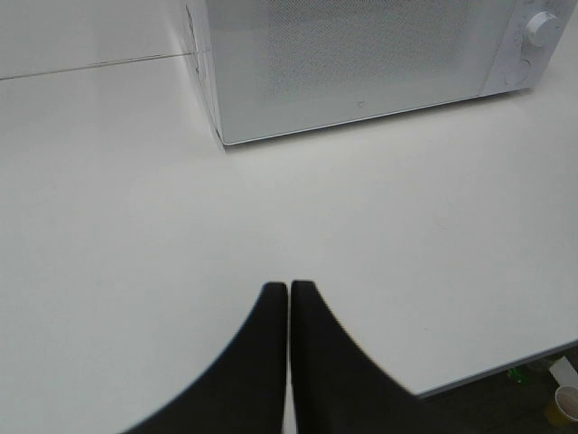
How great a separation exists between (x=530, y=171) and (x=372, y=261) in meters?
0.23

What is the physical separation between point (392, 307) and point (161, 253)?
0.735 feet

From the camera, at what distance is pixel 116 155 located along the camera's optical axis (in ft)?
1.73

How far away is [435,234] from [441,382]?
0.485ft

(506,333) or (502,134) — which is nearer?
(506,333)

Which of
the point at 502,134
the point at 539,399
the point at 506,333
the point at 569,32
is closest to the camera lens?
the point at 506,333

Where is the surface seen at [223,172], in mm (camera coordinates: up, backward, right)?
(29, -511, -73)

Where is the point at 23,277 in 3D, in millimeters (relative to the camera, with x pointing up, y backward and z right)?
(-74, -418, -246)

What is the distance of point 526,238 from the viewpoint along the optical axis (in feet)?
1.48

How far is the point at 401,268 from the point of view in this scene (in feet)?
1.39

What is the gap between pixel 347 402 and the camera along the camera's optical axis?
6.5 cm

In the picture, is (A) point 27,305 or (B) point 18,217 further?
(B) point 18,217

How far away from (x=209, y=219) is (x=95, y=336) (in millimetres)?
151

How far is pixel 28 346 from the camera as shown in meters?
0.37

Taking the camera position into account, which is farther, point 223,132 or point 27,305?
point 223,132

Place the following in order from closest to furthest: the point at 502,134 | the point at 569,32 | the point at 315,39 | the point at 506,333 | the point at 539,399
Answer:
the point at 506,333 < the point at 315,39 < the point at 502,134 < the point at 569,32 < the point at 539,399

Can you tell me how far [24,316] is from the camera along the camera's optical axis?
1.285 ft

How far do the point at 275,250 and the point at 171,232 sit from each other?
109 mm

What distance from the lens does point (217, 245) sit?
443mm

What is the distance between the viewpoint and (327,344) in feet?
0.28

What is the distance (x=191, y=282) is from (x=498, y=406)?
1082 mm

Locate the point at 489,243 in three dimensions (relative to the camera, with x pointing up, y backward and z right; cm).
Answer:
(-4.6, -44.5, 20.0)

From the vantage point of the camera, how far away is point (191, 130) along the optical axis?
1.835 ft
